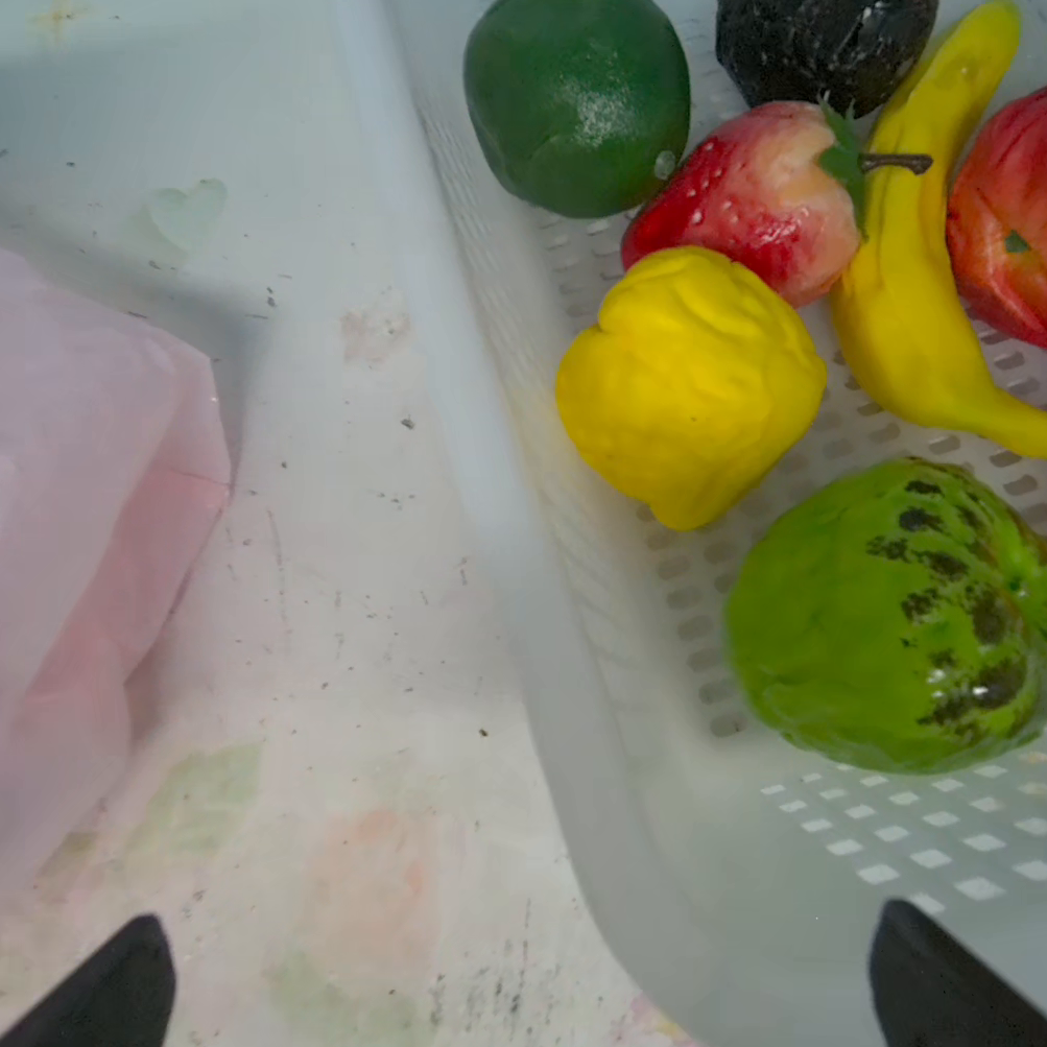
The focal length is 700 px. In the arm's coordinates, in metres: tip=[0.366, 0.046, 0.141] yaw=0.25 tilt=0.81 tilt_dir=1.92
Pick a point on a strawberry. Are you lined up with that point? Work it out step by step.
Strawberry: pixel (751, 195)
Where the gripper would land if lowered straight down: (542, 858)
Offset right in the picture ≈ 0.066 m
Offset up in the picture ≈ 0.170 m
Picture right, in the arm's axes = (cos(yaw), sin(yaw)) = (cos(0.25), sin(0.25)) = (0.969, 0.247)
Picture up, in the arm's axes = (-sin(yaw), cos(yaw)) = (-0.247, 0.969)
Move = offset right × picture right + offset up × picture up = 0.066 × (0.969, 0.247) + 0.170 × (-0.247, 0.969) = (0.022, 0.181) m
Goal = tip + move = (0.366, 0.046) + (0.022, 0.181) = (0.388, 0.227) m
Distance to move = √(0.022² + 0.181²) = 0.182 m
Lined up (within 0.02 m)? 0.182 ≥ 0.02, so no
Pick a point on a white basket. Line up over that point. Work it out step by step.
White basket: pixel (575, 754)
Where the gripper would land if lowered straight down: (542, 858)
Offset right in the picture ≈ 0.011 m
Offset up in the picture ≈ 0.023 m
Picture right, in the arm's axes = (cos(yaw), sin(yaw)) = (cos(0.25), sin(0.25)) = (0.969, 0.247)
Picture up, in the arm's axes = (-sin(yaw), cos(yaw)) = (-0.247, 0.969)
Move = offset right × picture right + offset up × picture up = 0.011 × (0.969, 0.247) + 0.023 × (-0.247, 0.969) = (0.005, 0.025) m
Goal = tip + move = (0.366, 0.046) + (0.005, 0.025) = (0.371, 0.071) m
Distance to move = √(0.005² + 0.025²) = 0.025 m
Lined up already (within 0.02 m)? 0.025 ≥ 0.02, so no
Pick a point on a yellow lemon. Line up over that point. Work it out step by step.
Yellow lemon: pixel (690, 379)
Where the gripper would land if lowered straight down: (542, 858)
Offset right in the picture ≈ 0.042 m
Offset up in the picture ≈ 0.108 m
Picture right, in the arm's axes = (cos(yaw), sin(yaw)) = (cos(0.25), sin(0.25)) = (0.969, 0.247)
Picture up, in the arm's axes = (-sin(yaw), cos(yaw)) = (-0.247, 0.969)
Move = offset right × picture right + offset up × picture up = 0.042 × (0.969, 0.247) + 0.108 × (-0.247, 0.969) = (0.014, 0.115) m
Goal = tip + move = (0.366, 0.046) + (0.014, 0.115) = (0.380, 0.161) m
Distance to move = √(0.014² + 0.115²) = 0.116 m
Lined up already (within 0.02 m)? 0.116 ≥ 0.02, so no
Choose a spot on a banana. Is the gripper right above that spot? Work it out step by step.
Banana: pixel (912, 268)
Where the gripper would land if lowered straight down: (542, 858)
Offset right in the picture ≈ 0.117 m
Offset up in the picture ≈ 0.158 m
Picture right, in the arm's axes = (cos(yaw), sin(yaw)) = (cos(0.25), sin(0.25)) = (0.969, 0.247)
Picture up, in the arm's axes = (-sin(yaw), cos(yaw)) = (-0.247, 0.969)
Move = offset right × picture right + offset up × picture up = 0.117 × (0.969, 0.247) + 0.158 × (-0.247, 0.969) = (0.074, 0.182) m
Goal = tip + move = (0.366, 0.046) + (0.074, 0.182) = (0.440, 0.228) m
Distance to move = √(0.074² + 0.182²) = 0.196 m
Lined up (within 0.02 m)? 0.196 ≥ 0.02, so no
